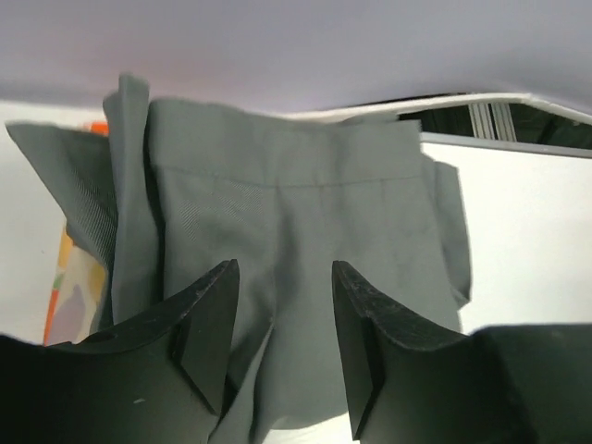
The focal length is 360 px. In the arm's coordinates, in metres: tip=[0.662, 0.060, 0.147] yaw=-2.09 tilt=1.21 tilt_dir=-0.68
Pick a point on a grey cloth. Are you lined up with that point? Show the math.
Grey cloth: pixel (282, 196)
Going straight down, the gripper lands at: (250, 283)
Gap right in the picture ≈ 0.018 m
Gap up in the picture ≈ 0.054 m
Picture right, in the arm's axes = (cos(yaw), sin(yaw)) = (cos(-2.09), sin(-2.09)) = (-0.496, -0.868)
Picture up, in the arm's axes = (-sin(yaw), cos(yaw)) = (0.868, -0.496)
Move = gap right * picture right + gap up * picture up = 0.018 * (-0.496, -0.868) + 0.054 * (0.868, -0.496) = (0.038, -0.042) m
New position = tip + move = (0.662, 0.060) + (0.038, -0.042) = (0.700, 0.018) m
Length of the move = sqrt(0.038^2 + (-0.042)^2) = 0.057 m
Lined up (within 0.02 m)? 0.057 >= 0.02, so no
